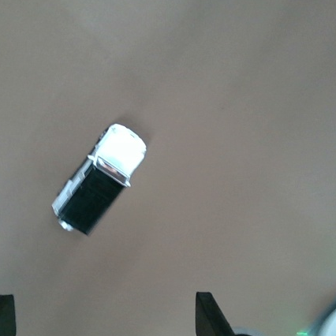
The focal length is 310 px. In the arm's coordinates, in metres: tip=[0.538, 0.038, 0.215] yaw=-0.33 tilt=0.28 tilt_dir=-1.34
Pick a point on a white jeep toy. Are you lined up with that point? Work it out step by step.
White jeep toy: at (100, 178)
Spot straight below the gripper: (91, 188)
Error right in the picture ≈ 0.011 m
Error up in the picture ≈ 0.010 m
Picture right, in the arm's axes = (cos(yaw), sin(yaw)) = (cos(-0.33), sin(-0.33)) = (0.946, -0.324)
Picture up, in the arm's axes = (-sin(yaw), cos(yaw)) = (0.324, 0.946)
Move = error right × picture right + error up × picture up = 0.011 × (0.946, -0.324) + 0.010 × (0.324, 0.946) = (0.014, 0.006) m
New position = tip + move = (0.538, 0.038) + (0.014, 0.006) = (0.552, 0.044) m
Distance to move = √(0.014² + 0.006²) = 0.015 m
Lined up (within 0.02 m)? 0.015 < 0.02, so yes
